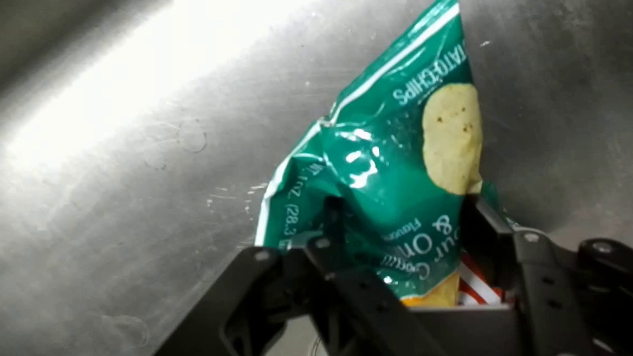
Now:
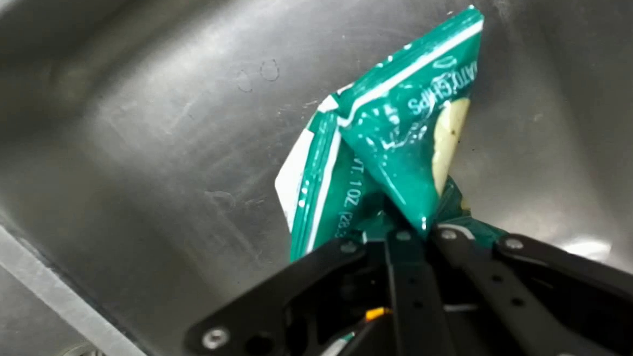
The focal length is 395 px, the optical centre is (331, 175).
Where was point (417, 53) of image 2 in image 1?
moved
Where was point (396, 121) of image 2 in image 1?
moved
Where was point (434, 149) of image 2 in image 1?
moved
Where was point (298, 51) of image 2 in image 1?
[235, 107]
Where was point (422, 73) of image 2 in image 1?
moved
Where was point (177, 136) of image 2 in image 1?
[56, 233]
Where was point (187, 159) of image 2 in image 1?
[73, 267]
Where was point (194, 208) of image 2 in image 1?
[87, 341]
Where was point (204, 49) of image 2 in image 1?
[89, 103]
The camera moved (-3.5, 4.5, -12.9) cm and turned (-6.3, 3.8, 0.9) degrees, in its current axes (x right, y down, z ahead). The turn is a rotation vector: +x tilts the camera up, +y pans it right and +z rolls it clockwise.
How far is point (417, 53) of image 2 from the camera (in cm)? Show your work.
Same point in image 1: it moved, so can't triangulate
Depth by eye ≈ 12.0 cm
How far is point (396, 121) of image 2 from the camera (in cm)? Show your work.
Same point in image 1: it moved, so can't triangulate
Depth by eye ≈ 11.9 cm
